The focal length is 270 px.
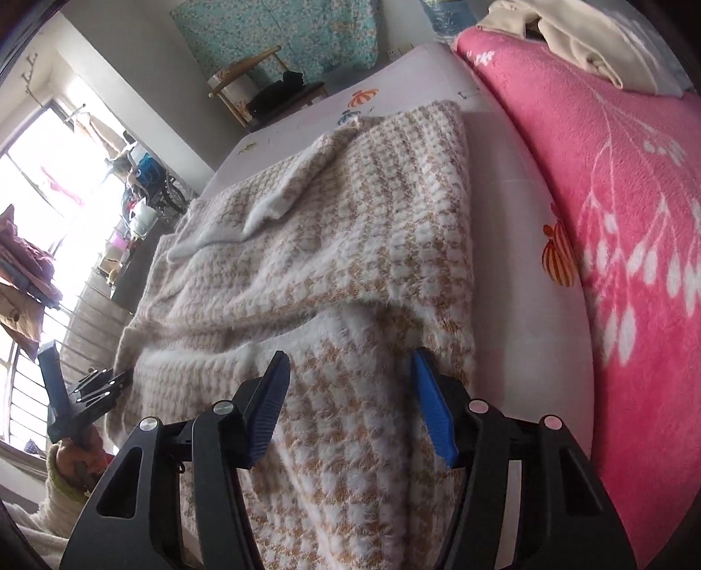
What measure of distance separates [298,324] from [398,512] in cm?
11.0

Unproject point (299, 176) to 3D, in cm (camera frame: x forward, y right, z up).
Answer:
(20.2, -3.9, 9.1)

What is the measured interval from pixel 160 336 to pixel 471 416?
34.1 cm

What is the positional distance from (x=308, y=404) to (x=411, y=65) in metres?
0.493

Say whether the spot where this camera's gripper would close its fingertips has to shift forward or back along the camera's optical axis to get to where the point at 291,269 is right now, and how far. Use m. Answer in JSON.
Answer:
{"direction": "forward", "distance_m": 0.035}

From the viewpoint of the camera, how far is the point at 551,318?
97 mm

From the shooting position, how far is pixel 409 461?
9.6cm

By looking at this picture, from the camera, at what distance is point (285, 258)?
17.4 centimetres

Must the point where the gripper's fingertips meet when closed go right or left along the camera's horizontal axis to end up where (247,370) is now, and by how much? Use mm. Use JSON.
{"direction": "left", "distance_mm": 59}

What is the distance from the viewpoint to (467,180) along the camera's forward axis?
13.8 centimetres

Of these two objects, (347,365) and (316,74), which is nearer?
(347,365)

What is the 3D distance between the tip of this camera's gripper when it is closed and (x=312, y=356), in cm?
1.9

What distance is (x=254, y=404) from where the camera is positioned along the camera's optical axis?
0.256ft

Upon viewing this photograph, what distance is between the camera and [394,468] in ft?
0.301

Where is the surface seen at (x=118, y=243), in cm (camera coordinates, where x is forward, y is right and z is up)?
(120.6, -142.1, 29.3)

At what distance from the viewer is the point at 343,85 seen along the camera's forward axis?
127.9 cm

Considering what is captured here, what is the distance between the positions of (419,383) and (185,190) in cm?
200.3

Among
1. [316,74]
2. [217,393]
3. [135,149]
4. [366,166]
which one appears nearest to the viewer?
[217,393]

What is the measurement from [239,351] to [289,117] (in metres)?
0.575

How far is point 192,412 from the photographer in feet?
0.515

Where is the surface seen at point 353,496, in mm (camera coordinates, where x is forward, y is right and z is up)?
(87, 2, -85)

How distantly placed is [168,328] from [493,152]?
338 millimetres

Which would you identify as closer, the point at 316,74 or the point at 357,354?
the point at 357,354

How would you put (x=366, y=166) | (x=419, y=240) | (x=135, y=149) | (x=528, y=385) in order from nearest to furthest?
1. (x=528, y=385)
2. (x=419, y=240)
3. (x=366, y=166)
4. (x=135, y=149)

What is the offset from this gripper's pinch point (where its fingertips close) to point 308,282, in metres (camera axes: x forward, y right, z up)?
(0.010, -0.021, 0.040)

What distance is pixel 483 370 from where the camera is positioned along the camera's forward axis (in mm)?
102

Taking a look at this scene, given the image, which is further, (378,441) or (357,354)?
(357,354)
